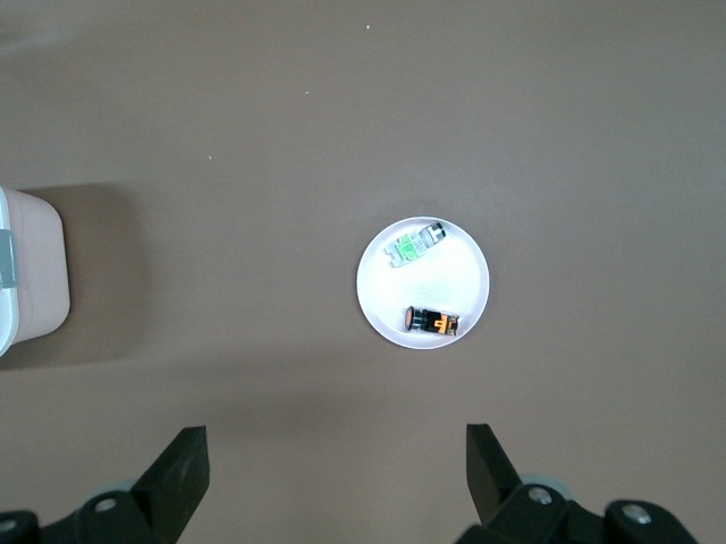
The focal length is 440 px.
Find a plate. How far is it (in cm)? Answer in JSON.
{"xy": [447, 280], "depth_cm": 62.6}
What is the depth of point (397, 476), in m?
0.632
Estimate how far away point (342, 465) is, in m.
0.633
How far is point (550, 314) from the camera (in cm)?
62.8
